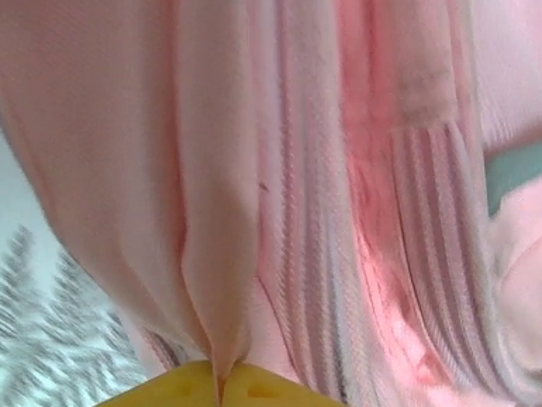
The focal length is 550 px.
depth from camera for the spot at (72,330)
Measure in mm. 180 millimetres
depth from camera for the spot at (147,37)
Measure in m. 0.141 metres
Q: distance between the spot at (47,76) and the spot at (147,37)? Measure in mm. 33 millimetres
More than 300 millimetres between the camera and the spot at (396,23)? No
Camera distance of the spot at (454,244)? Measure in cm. 21.2 centimetres
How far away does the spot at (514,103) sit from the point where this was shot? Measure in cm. 31.2 centimetres
